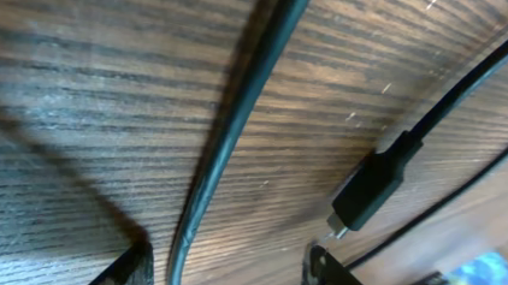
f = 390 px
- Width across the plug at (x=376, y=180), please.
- I'd say 1.2 cm.
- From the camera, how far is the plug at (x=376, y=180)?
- The depth is 11.9 cm.
